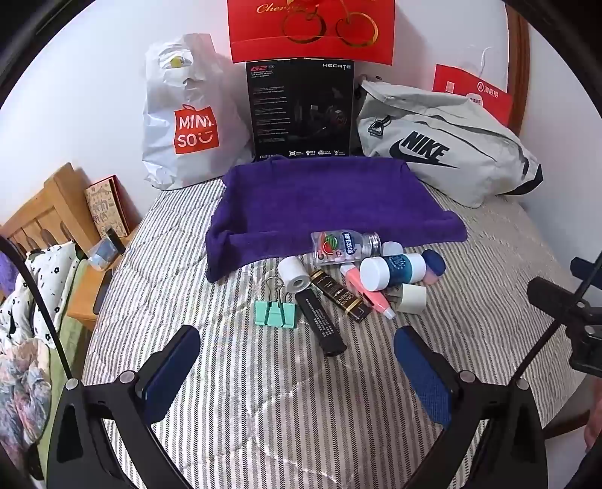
How far apart, point to point, are the spot at (186, 103) and the spot at (409, 299)?
a. 14 centimetres b. 43 centimetres c. 25 centimetres d. 74 centimetres
Answer:
b. 43 centimetres
Looking at this photo, what's the depth of the spot at (151, 368)?
a. 7 centimetres b. 14 centimetres c. 3 centimetres
Answer:
a. 7 centimetres
Is the spot at (186, 103) farther from the camera than the spot at (335, 443), or is it the other way around?
a. the spot at (186, 103) b. the spot at (335, 443)
Answer:
a. the spot at (186, 103)
Which one's further back, the spot at (366, 381) or the spot at (292, 170)?
a. the spot at (292, 170) b. the spot at (366, 381)
Answer:
a. the spot at (292, 170)
Is the distance from the camera to the spot at (338, 141) smaller than the distance from the camera to the spot at (409, 299)?
a. No b. Yes
Answer:
a. No
how far is it the spot at (338, 141) to the spot at (366, 381)
a. 45 centimetres b. 26 centimetres c. 15 centimetres
Answer:
a. 45 centimetres
